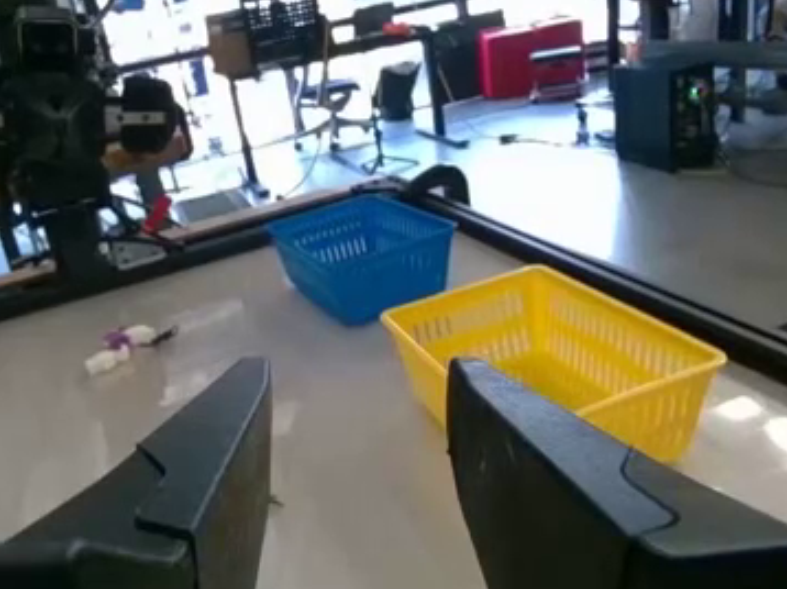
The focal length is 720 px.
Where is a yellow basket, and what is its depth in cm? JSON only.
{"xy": [599, 357], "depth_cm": 39.8}
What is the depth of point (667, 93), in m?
3.28
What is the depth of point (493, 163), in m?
3.72
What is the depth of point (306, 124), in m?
3.47
